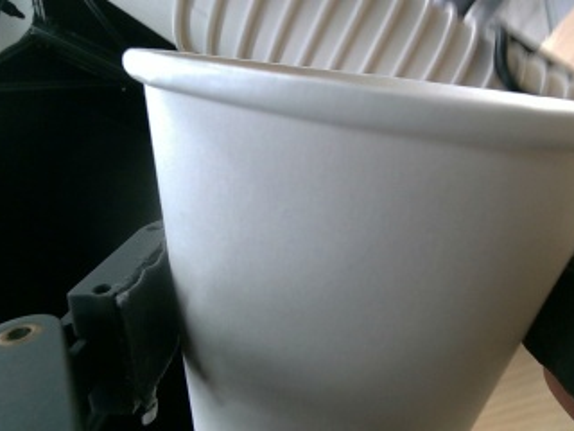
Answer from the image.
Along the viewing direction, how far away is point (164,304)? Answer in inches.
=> about 3.0 inches
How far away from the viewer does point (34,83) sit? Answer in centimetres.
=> about 143.9 centimetres
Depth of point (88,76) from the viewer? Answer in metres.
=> about 1.502 metres
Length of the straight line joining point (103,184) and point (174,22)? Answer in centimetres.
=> about 139.6 centimetres
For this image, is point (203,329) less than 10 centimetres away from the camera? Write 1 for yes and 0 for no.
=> 1
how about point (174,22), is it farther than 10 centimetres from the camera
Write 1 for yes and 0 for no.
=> 1
